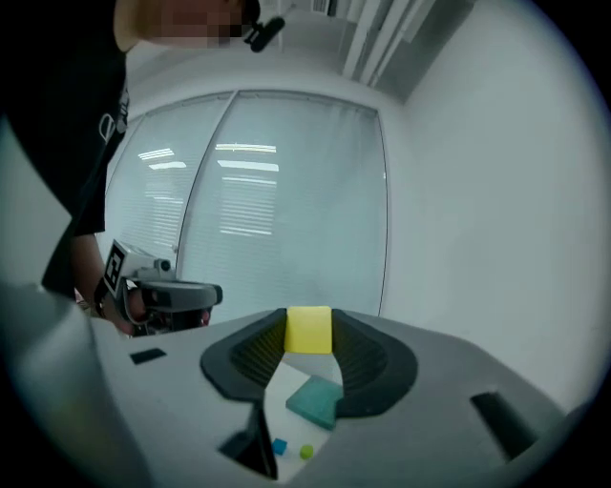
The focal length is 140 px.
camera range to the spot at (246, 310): 62.3cm.
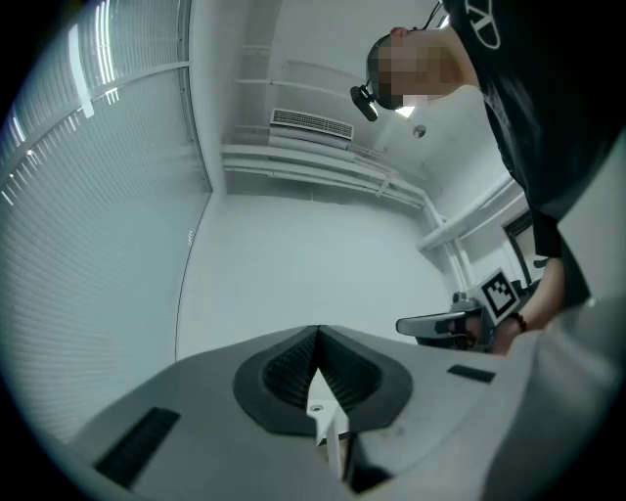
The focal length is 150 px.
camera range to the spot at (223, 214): 150.1cm.
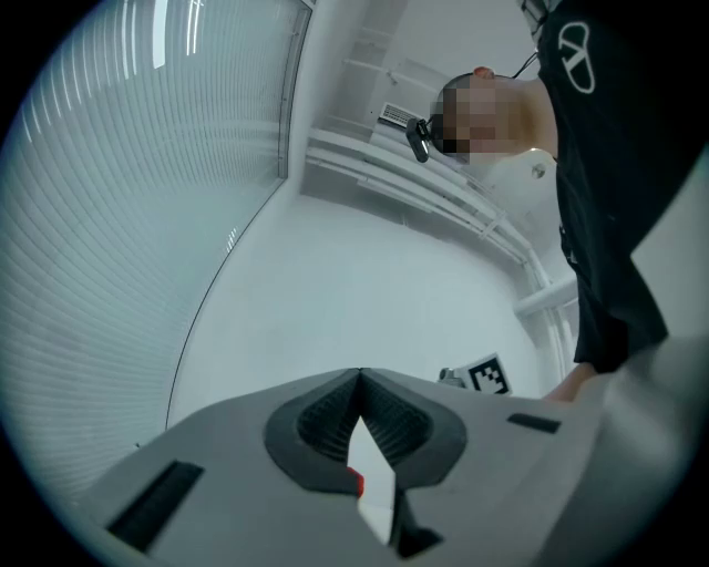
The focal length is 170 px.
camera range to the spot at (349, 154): 125.6cm.
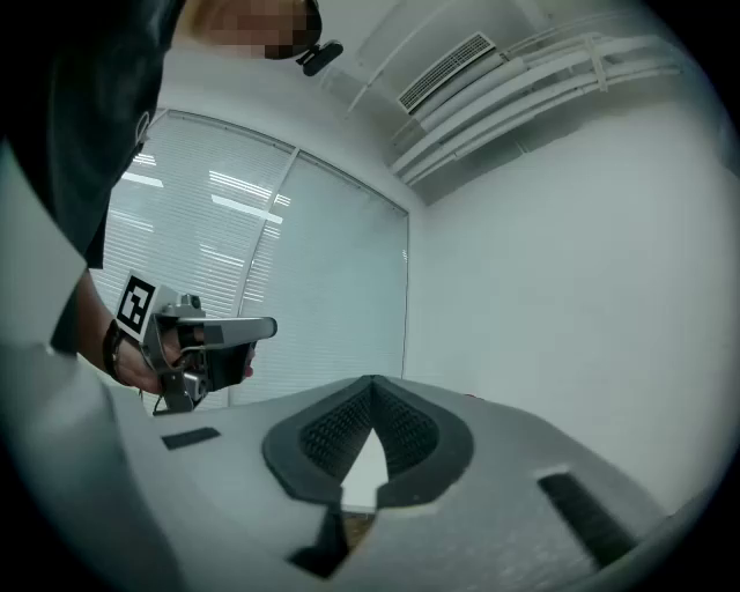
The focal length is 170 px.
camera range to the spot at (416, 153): 128.5cm.
